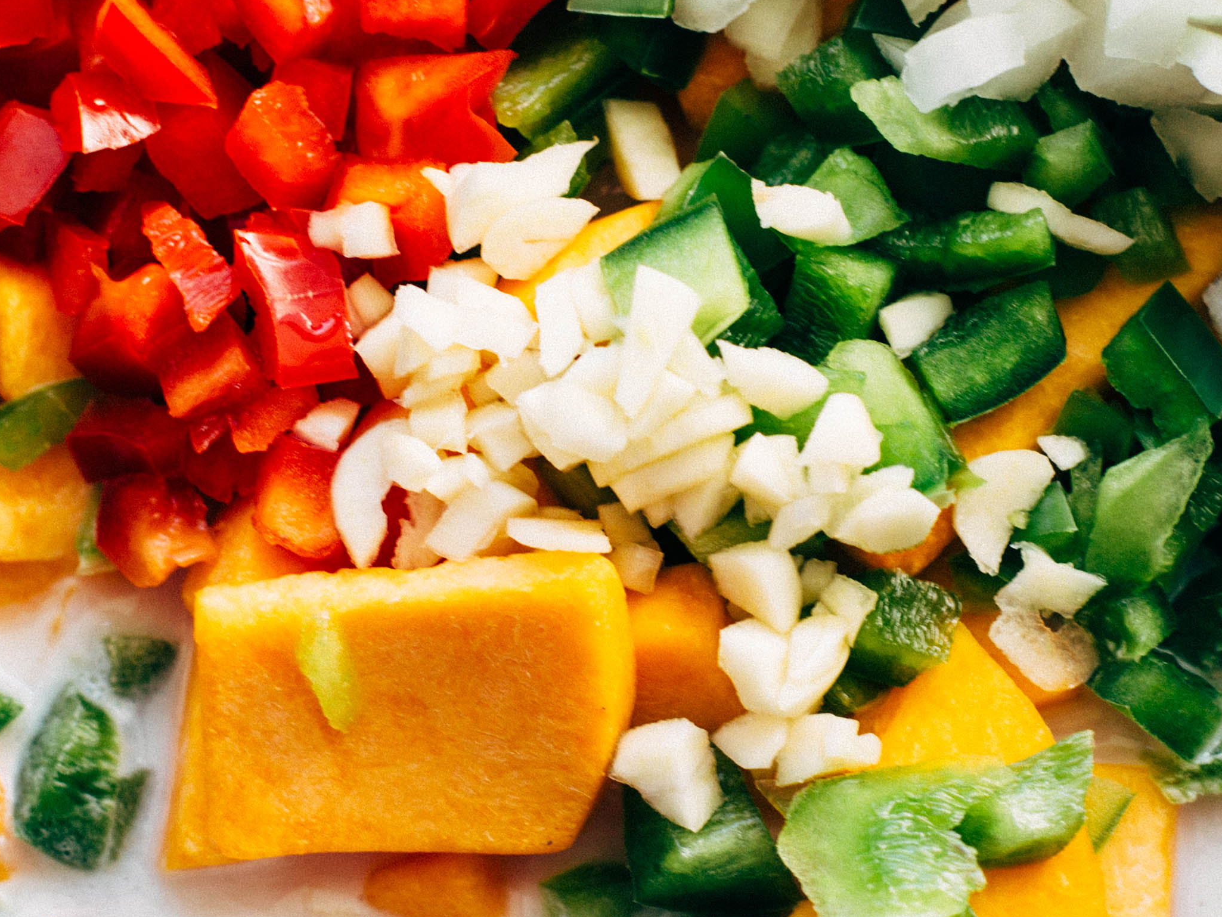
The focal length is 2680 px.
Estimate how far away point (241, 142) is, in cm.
28.4
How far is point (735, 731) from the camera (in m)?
0.271
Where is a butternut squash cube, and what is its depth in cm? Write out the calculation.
Pixel: (418, 711)
Edge pixels: (182, 755), (631, 666)
Size in pixels = √((631 − 182)² + (755 − 666)²) = 458 px
Physical size ≈ 4.6 cm
Depth = focal length × physical size ÷ size in pixels = 2680 × 4.6 ÷ 458 = 26.9 cm
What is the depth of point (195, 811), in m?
0.272
